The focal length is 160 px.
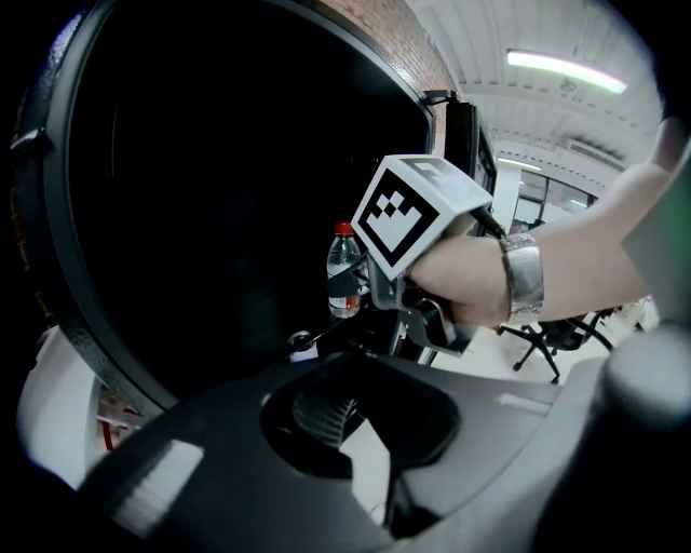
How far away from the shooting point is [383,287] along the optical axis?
131mm

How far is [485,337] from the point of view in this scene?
1059 mm

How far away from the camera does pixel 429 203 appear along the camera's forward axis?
0.266 ft

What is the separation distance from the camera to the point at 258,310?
0.41 metres

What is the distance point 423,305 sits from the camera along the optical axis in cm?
13.3

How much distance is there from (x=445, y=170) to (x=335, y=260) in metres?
0.20

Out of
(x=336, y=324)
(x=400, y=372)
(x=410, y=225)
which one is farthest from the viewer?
(x=336, y=324)

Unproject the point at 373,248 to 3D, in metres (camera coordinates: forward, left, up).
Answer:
(0.124, -0.018, 0.021)

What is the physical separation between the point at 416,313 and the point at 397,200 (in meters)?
0.10

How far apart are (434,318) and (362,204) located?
0.374 feet

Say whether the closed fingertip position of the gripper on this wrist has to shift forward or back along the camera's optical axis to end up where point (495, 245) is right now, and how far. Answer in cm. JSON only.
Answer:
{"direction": "back", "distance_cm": 2.8}

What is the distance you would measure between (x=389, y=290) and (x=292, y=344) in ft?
0.68

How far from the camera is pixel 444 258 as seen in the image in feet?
0.32

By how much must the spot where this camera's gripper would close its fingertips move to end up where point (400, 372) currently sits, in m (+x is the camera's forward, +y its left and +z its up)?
(-0.042, -0.015, 0.008)

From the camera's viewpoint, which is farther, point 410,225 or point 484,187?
point 484,187

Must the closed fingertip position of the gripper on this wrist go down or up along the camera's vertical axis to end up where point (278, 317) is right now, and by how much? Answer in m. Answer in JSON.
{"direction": "down", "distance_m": 0.072}

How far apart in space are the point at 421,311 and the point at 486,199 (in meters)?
0.10

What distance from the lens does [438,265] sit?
0.10m

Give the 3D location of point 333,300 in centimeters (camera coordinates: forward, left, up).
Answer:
(28.9, 3.0, -4.5)

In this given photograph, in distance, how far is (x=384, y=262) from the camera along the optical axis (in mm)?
117

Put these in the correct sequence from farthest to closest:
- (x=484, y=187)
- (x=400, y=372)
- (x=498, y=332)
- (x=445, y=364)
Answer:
(x=498, y=332) > (x=445, y=364) > (x=484, y=187) > (x=400, y=372)

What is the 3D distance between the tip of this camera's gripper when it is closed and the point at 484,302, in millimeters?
90

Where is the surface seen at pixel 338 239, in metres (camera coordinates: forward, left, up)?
(0.261, 0.018, 0.060)

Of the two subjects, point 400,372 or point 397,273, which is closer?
point 400,372

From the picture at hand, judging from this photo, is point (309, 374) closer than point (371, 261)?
Yes

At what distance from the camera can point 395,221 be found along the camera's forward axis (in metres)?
0.10

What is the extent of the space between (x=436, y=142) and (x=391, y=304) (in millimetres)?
235
